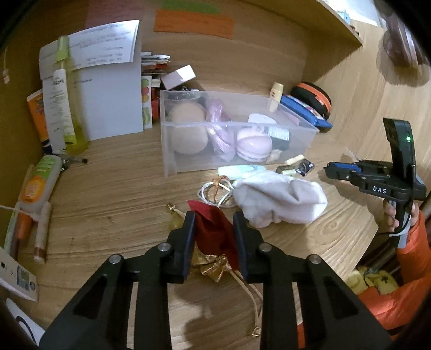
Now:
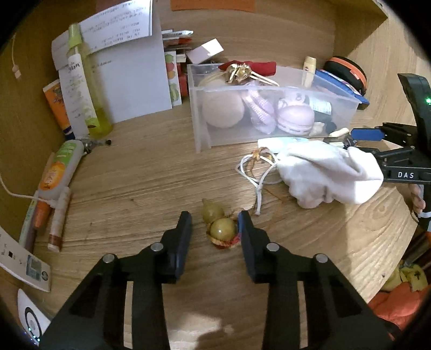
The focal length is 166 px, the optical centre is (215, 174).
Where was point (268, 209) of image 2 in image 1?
hidden
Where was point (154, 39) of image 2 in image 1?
[134, 64]
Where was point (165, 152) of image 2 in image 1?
[137, 175]
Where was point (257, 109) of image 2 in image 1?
[219, 141]
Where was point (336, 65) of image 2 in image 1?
[302, 91]
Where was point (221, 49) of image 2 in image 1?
[194, 75]
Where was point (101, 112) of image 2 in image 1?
[79, 129]
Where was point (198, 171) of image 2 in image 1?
[165, 194]
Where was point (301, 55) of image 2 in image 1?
[270, 80]
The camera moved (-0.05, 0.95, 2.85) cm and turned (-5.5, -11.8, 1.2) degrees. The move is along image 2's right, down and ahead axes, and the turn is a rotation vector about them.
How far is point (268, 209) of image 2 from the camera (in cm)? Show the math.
Same point in image 1: hidden, so can't triangulate
Depth ≈ 13.8 cm
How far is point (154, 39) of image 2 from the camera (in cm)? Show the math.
Same point in image 1: (134, 64)
Lens distortion: too large to triangulate
Depth ≈ 18.4 cm
